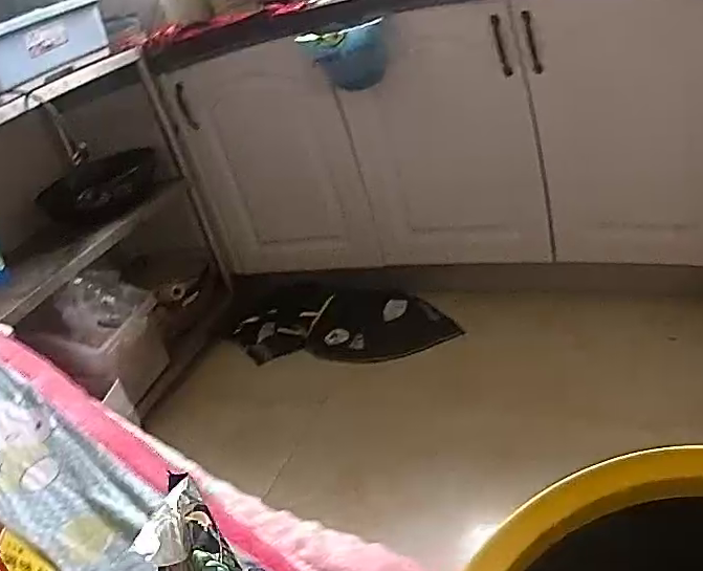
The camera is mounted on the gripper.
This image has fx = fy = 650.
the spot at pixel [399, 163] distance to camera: 4.7 feet
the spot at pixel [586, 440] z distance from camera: 3.5 feet
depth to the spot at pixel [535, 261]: 4.7 feet
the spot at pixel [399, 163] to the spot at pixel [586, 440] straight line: 2.3 feet
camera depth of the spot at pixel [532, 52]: 3.9 feet
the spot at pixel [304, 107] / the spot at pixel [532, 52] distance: 1.7 feet
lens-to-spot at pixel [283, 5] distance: 4.4 feet
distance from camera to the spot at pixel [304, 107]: 4.7 feet
